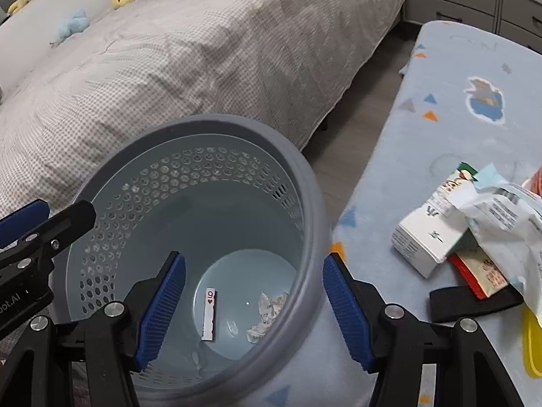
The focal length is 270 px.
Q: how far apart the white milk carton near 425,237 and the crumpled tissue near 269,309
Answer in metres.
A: Approximately 0.266 m
